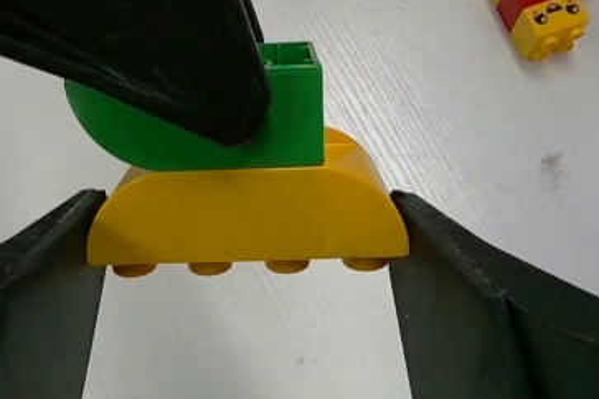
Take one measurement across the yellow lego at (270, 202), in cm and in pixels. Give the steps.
Actual span ~ 5.5 cm
Endpoints: (101, 209), (387, 198)
Span in the image = sqrt((387 - 101)**2 + (209 - 198)**2) = 286 px
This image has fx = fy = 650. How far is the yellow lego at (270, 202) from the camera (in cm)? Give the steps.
Depth = focal length * actual span / span in the image = 650 * 5.5 / 286 = 12.5 cm
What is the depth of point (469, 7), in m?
0.40
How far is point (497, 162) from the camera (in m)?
0.37
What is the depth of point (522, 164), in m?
0.37
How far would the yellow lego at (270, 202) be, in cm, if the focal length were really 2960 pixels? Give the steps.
Depth = focal length * actual span / span in the image = 2960 * 5.5 / 286 = 56.9 cm
